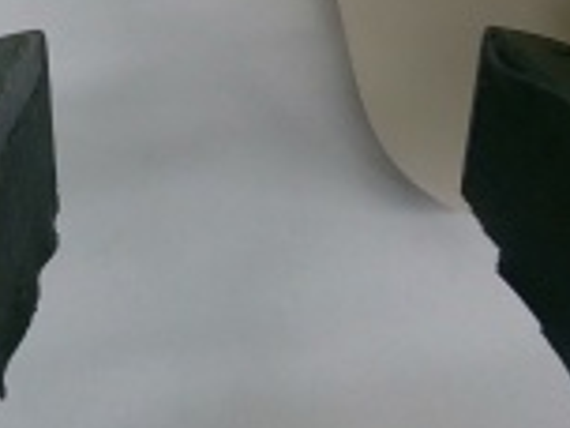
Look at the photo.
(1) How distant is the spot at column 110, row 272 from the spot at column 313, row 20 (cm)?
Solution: 7.3
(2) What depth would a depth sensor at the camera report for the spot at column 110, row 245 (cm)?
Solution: 17.2
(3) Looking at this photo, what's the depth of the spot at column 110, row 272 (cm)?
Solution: 17.1
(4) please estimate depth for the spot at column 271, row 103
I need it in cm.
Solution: 18.2
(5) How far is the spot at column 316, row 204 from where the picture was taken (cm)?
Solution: 18.2
